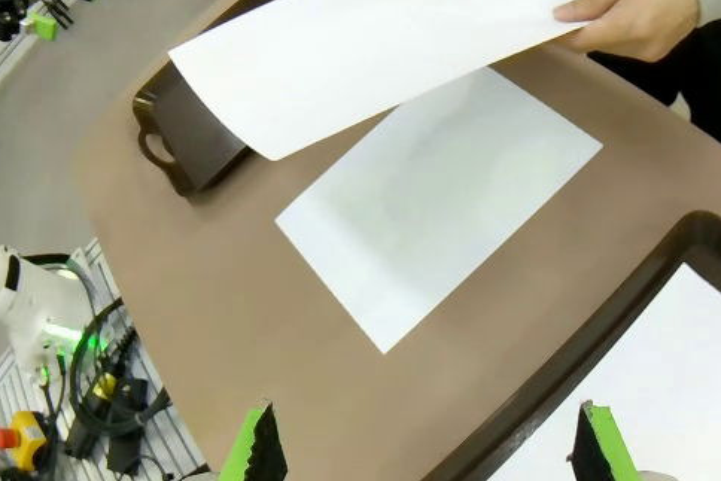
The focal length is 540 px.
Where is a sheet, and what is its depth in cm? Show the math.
Position in the image: (411, 210)
Endpoints: (329, 287), (531, 97)
Span in the image = sqrt((531 - 329)**2 + (287 - 97)**2) = 277 px
Physical span ~ 29.2 cm
Distance from the camera = focal length * physical span / span in the image = 540 * 29.2 / 277 = 56.9 cm
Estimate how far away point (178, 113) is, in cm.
70.8
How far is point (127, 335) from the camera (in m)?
0.745
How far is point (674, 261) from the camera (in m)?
0.437
